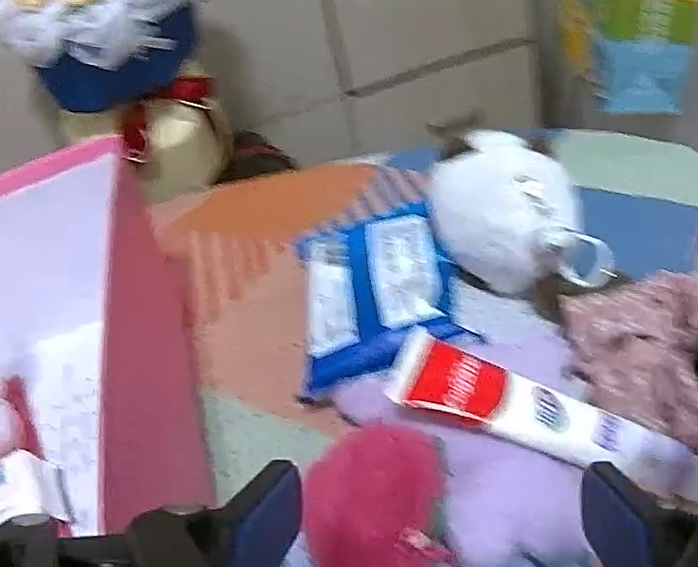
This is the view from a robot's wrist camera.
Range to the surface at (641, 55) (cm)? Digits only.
71.9
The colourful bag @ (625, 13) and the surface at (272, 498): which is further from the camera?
colourful bag @ (625, 13)
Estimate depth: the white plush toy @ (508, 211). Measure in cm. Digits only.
32.4
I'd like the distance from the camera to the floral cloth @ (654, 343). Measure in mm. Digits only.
272
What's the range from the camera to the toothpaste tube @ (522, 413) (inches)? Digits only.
9.6
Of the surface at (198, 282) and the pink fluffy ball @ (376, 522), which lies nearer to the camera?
pink fluffy ball @ (376, 522)
